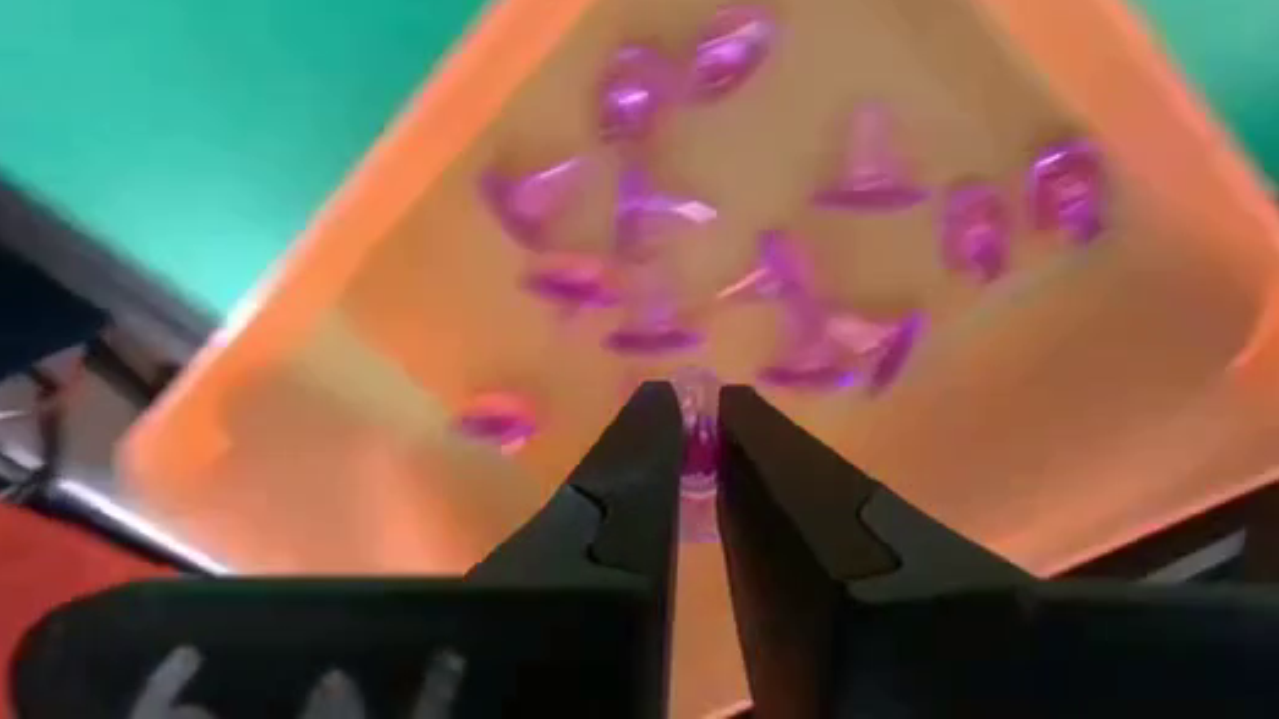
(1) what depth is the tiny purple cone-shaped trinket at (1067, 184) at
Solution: 16.6 cm.
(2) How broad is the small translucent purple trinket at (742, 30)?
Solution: 1.3 cm.
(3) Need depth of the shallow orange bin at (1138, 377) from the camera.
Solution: 15.5 cm.
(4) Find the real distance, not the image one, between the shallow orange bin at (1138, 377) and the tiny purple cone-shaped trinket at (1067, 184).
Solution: 4.2 cm.
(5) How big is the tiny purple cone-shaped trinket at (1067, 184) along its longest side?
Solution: 2.0 cm.
